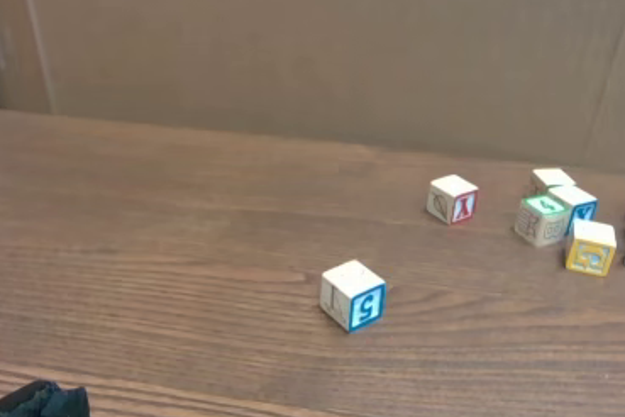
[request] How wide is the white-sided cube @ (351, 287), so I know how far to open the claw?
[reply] 4.5 cm
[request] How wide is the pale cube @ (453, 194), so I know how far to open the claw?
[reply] 4.2 cm
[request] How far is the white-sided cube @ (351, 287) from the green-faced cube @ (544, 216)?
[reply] 18.9 cm
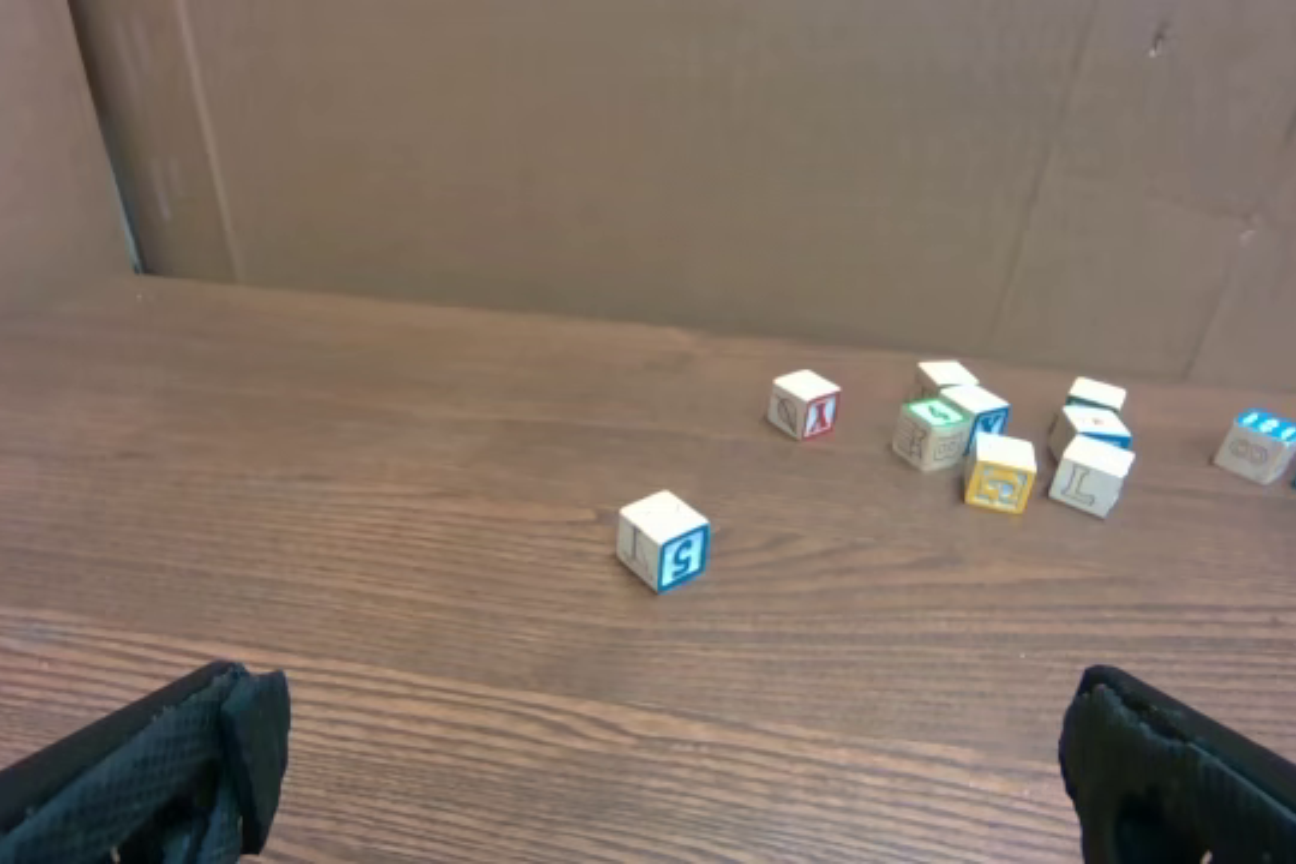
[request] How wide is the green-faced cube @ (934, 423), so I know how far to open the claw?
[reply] 4.0 cm
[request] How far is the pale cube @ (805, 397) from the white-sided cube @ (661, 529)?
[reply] 16.1 cm
